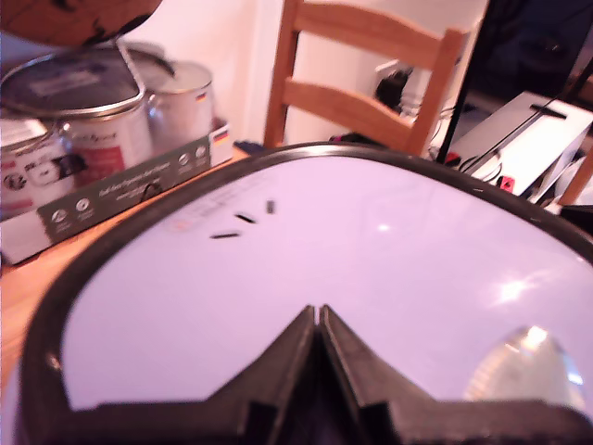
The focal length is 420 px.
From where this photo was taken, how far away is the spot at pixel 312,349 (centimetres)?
That's 11.3 cm.
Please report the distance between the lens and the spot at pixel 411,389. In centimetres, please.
Roughly 8.2 cm from the viewpoint.
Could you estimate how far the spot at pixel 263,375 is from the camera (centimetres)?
8.9 cm.
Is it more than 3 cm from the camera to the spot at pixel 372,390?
yes
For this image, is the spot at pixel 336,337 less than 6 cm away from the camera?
no
